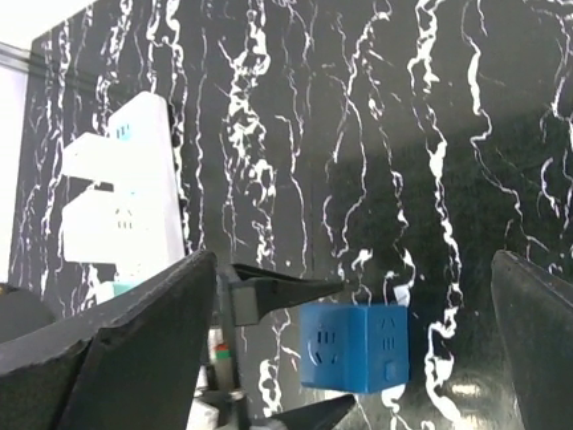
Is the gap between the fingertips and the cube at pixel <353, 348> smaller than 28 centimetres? yep
